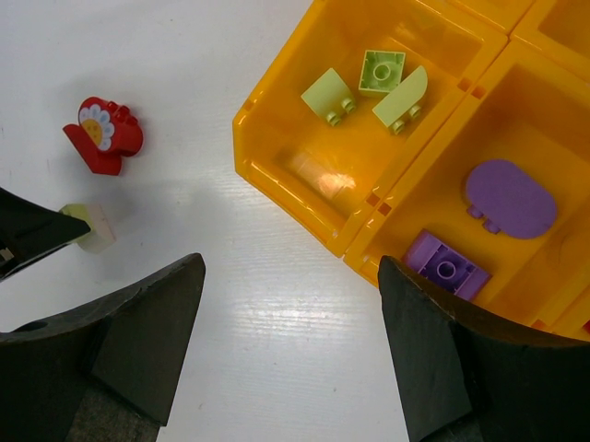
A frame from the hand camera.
Q: How far do I shift left or right to line up with the orange-yellow compartmented plastic tray seen at x=324, y=172?
(A) left 24 millimetres
(B) right 24 millimetres
A: (B)
Q: Are the gripper fingertips closer than 100 millimetres to the red lego seen at x=107, y=133?
(A) Yes
(B) No
A: (B)
